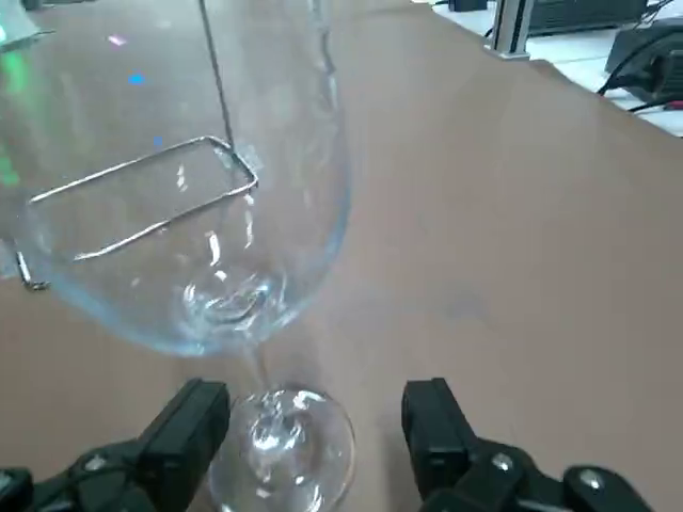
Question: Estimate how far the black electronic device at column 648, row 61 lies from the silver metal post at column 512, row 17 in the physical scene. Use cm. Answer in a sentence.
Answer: The distance of the silver metal post at column 512, row 17 from the black electronic device at column 648, row 61 is about 20.6 centimetres.

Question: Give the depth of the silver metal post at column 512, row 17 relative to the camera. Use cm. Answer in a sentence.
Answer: The silver metal post at column 512, row 17 appears at a camera distance of 61.6 centimetres.

